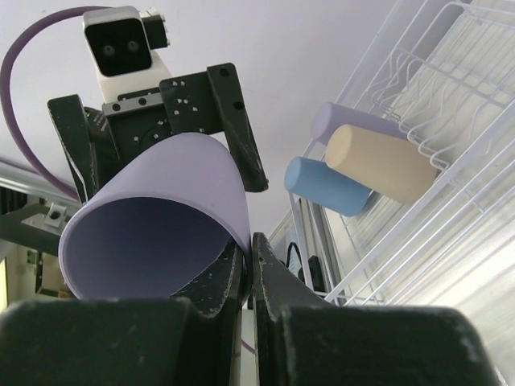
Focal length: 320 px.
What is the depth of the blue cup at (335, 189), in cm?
53.8
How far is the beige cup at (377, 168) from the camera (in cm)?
41.1
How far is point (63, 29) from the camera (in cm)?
57.5
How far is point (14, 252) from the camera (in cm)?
377.9
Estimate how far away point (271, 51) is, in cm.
59.8
